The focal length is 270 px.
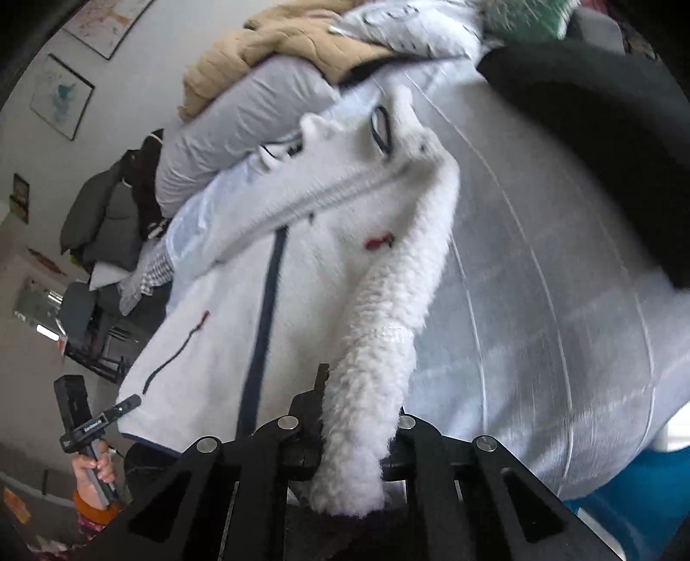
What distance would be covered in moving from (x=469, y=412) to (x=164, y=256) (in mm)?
1063

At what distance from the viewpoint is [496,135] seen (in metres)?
0.218

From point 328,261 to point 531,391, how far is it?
0.261m

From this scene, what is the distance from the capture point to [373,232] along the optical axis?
0.303 m

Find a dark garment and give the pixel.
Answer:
(604, 129)

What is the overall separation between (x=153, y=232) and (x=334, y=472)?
4.328 feet

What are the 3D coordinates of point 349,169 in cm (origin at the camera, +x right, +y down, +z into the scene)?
(0.4, -19.0, 34.7)

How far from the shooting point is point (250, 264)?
16.63 inches

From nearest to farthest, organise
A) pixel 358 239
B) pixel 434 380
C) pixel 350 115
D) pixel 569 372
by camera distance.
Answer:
pixel 569 372
pixel 434 380
pixel 358 239
pixel 350 115

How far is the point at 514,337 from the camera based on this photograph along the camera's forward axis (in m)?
0.172

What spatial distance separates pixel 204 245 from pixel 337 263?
1.525 feet

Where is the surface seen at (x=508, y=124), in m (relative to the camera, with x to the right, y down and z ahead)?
(0.186, -0.203, 0.210)

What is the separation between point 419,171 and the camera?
0.278 meters

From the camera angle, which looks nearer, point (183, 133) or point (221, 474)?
point (221, 474)

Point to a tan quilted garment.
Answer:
(276,43)

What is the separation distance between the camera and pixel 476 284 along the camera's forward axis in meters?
0.209

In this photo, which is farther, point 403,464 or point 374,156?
point 374,156

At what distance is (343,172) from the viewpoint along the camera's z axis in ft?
1.148

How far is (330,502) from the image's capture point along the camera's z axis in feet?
0.200
